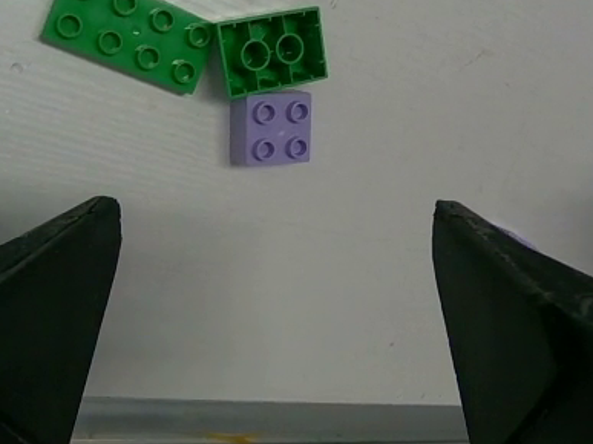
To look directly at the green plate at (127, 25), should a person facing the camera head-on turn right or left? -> Right
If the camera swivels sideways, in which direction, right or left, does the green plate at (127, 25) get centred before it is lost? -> Left
